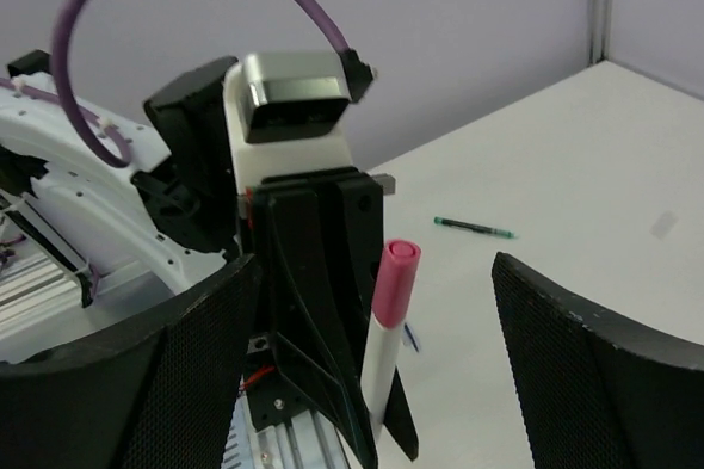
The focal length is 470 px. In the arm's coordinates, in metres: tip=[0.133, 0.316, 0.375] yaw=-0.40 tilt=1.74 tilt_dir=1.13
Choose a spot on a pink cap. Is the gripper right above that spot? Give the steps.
Pink cap: pixel (401, 254)
Where the gripper would land: (381, 289)
Error right in the image ~ 0.009 m
Error up in the image ~ 0.003 m
Image right, in the arm's axes = (cos(yaw), sin(yaw)) = (cos(-0.40), sin(-0.40)) = (0.921, -0.389)
Image up, in the arm's axes = (-sin(yaw), cos(yaw)) = (0.389, 0.921)
Move = error right * image right + error up * image up = 0.009 * (0.921, -0.389) + 0.003 * (0.389, 0.921) = (0.009, -0.001) m
Goal = tip + move = (0.133, 0.316) + (0.009, -0.001) = (0.142, 0.315) m
Length of the move = sqrt(0.009**2 + (-0.001)**2) = 0.009 m
Lined up (within 0.02 m)? 0.009 < 0.02, so yes
